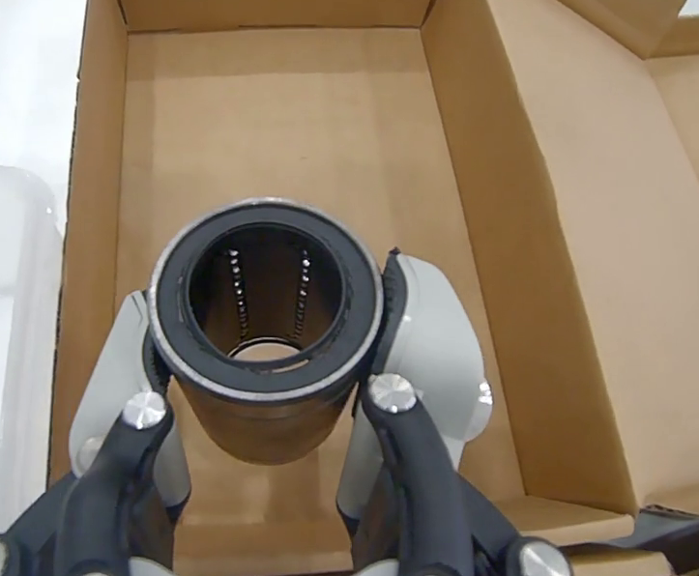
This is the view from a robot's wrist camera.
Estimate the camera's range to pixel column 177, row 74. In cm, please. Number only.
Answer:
28.5
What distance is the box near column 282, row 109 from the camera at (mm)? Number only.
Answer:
289
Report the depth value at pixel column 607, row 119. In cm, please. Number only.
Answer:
28.4
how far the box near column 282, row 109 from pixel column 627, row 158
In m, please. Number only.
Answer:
0.206
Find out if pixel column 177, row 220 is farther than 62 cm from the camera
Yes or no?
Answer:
No
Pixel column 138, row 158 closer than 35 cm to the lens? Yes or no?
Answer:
Yes
